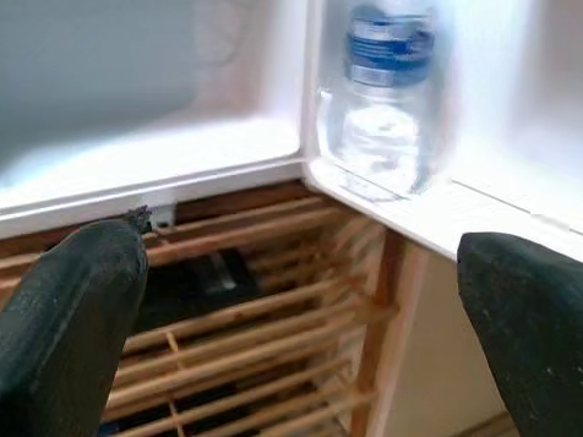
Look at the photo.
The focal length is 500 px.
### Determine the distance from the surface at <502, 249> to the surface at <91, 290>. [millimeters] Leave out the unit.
68

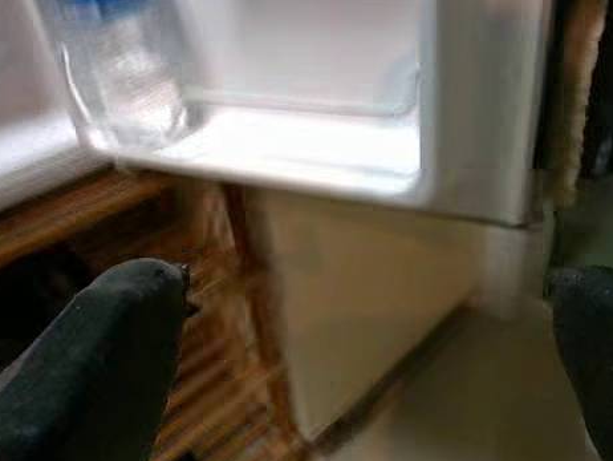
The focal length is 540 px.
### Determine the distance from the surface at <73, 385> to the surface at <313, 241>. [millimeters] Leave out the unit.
635

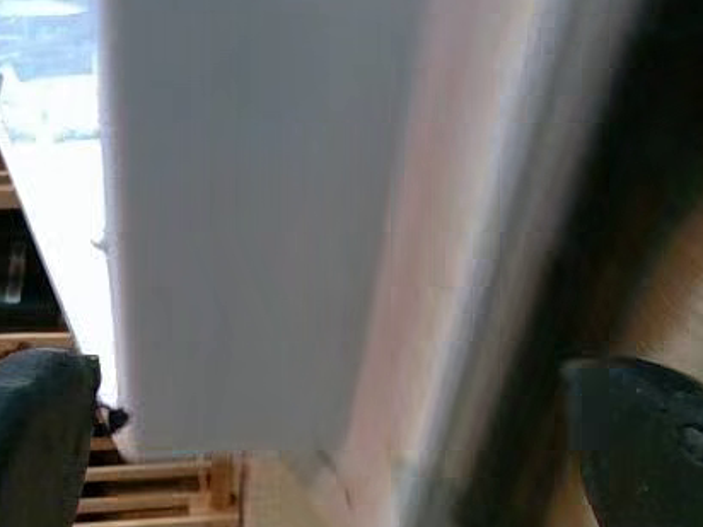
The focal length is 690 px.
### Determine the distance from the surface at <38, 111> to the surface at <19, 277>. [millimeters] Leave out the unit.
301

